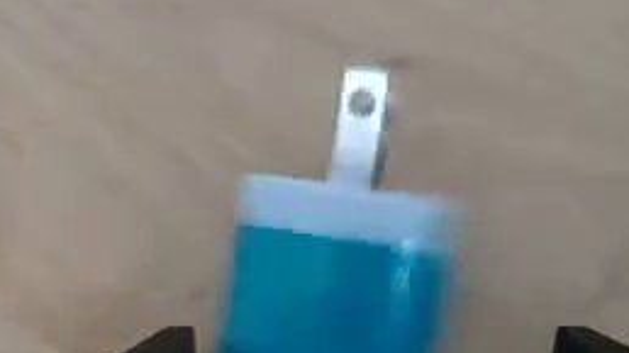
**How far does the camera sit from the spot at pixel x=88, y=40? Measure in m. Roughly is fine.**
~0.14 m

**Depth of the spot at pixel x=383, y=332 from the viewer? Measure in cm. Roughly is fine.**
~10 cm

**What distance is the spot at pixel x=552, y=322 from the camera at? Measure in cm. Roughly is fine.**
~13 cm

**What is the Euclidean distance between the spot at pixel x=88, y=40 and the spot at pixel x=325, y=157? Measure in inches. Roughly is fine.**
~2 in

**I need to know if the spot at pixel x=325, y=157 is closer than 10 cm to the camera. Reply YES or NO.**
NO

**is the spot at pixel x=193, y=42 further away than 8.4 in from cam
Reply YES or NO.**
NO

